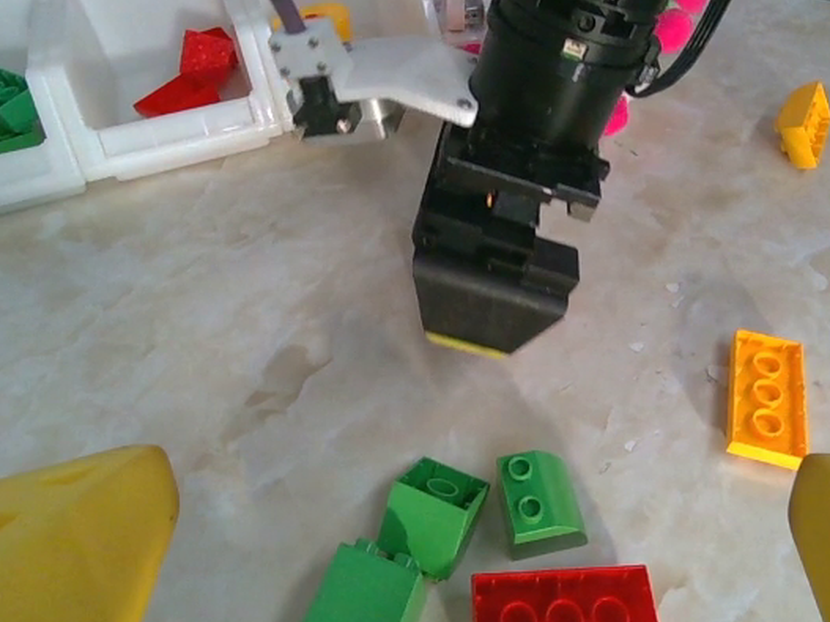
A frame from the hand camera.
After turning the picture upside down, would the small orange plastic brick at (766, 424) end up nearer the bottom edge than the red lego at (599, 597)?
yes
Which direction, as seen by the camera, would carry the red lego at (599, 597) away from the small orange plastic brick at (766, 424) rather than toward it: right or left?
left
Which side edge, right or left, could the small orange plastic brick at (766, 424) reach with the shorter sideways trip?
right
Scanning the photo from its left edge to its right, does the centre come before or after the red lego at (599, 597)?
before
